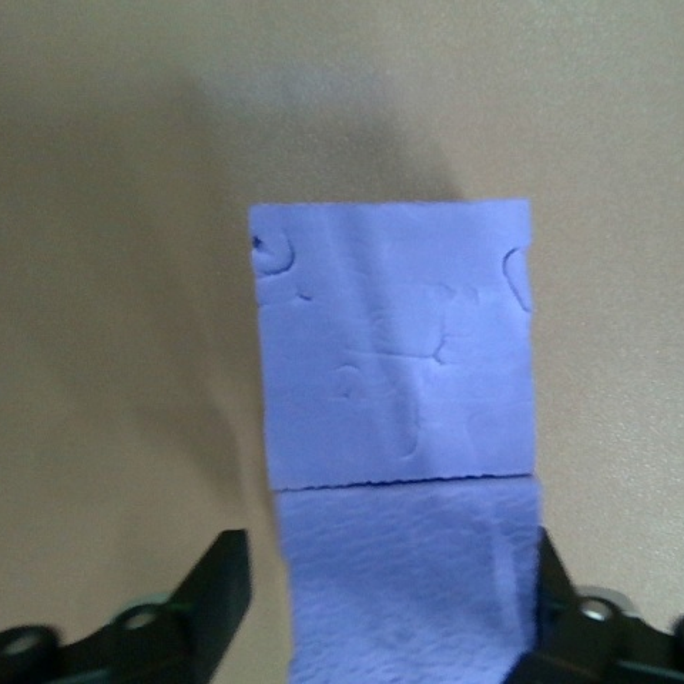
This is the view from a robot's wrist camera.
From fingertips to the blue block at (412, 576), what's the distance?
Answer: 4.3 centimeters
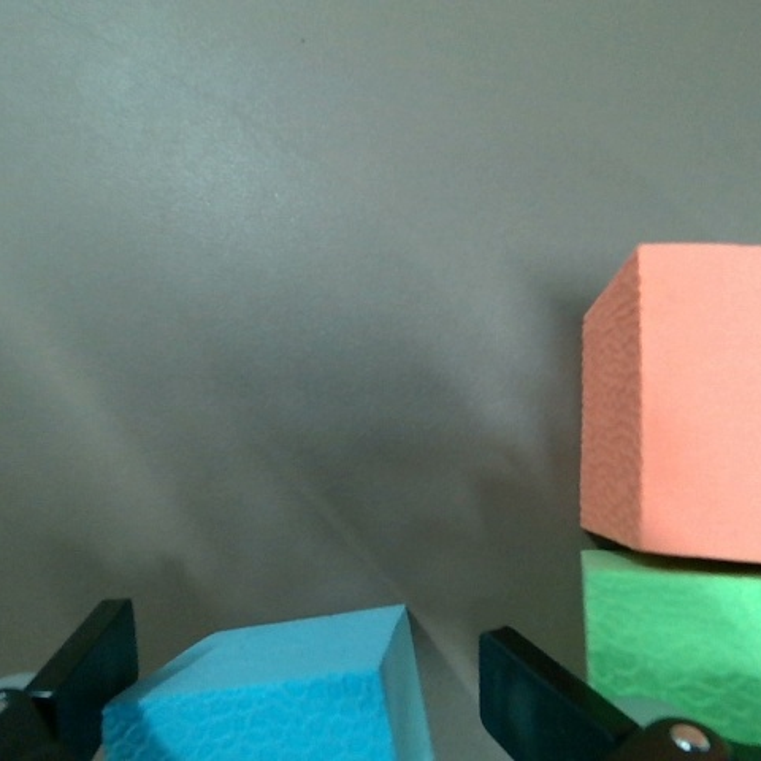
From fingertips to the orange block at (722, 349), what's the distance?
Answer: 11.4 centimeters
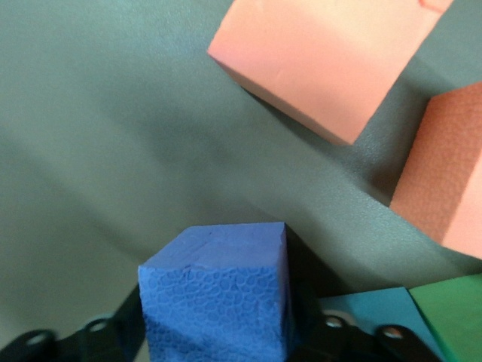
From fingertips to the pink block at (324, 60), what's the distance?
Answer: 12.7 centimeters
